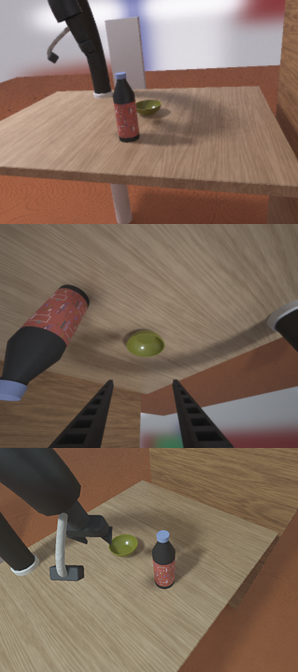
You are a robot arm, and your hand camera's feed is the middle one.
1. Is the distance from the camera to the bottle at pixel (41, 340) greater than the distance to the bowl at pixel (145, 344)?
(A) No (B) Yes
A
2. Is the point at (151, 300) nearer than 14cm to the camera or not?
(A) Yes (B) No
B
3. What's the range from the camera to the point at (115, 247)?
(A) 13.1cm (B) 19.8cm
B
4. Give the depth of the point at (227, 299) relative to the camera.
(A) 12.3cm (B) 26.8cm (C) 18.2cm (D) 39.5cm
B
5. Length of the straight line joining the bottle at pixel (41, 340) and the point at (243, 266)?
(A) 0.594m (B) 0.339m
B
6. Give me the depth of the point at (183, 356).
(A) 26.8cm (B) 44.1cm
B
